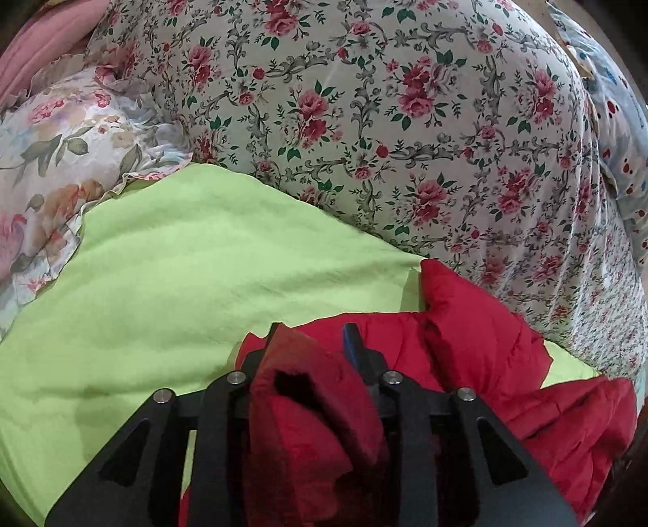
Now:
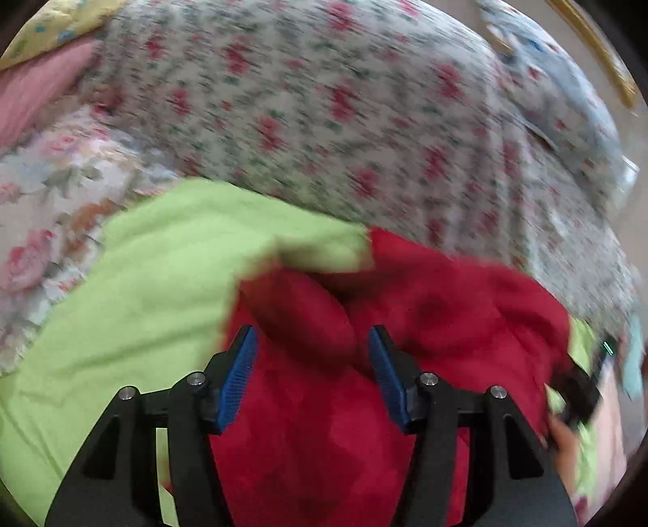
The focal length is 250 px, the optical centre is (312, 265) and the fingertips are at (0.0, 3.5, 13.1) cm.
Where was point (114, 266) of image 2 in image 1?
[89, 269]
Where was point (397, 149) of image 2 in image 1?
[474, 165]
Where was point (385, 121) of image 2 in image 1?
[467, 125]
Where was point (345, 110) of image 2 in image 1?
[419, 101]
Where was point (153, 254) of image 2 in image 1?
[139, 261]
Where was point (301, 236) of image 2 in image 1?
[338, 260]
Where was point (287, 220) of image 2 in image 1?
[320, 235]
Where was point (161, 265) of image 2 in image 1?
[147, 277]
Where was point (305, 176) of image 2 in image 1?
[350, 179]
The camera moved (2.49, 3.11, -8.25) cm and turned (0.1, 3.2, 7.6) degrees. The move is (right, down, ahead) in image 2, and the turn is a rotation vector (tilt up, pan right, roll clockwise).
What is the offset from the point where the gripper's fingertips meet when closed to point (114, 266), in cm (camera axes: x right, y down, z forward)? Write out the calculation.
Match in image 1: (89, 269)
Lens distortion: too large to triangulate
Depth by eye ≈ 23.4 cm
Right of the camera ≈ -24.2 cm
Down from the camera ≈ 0.1 cm
From the fingertips = (right, down, depth) - fingertips = (-24.2, 0.1, 23.4) - (0.0, 3.5, 13.1) = (-24.2, -3.4, 10.3) cm
Between the fingers? no
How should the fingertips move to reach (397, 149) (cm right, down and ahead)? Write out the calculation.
Match in image 1: (474, 165)
Lens distortion: too large to triangulate
Depth by eye ≈ 28.4 cm
Right of the camera ≈ 10.9 cm
Down from the camera ≈ -14.8 cm
From the fingertips = (right, down, depth) - fingertips = (10.9, -14.8, 28.4) - (0.0, 3.5, 13.1) = (10.9, -18.3, 15.3) cm
Between the fingers? no
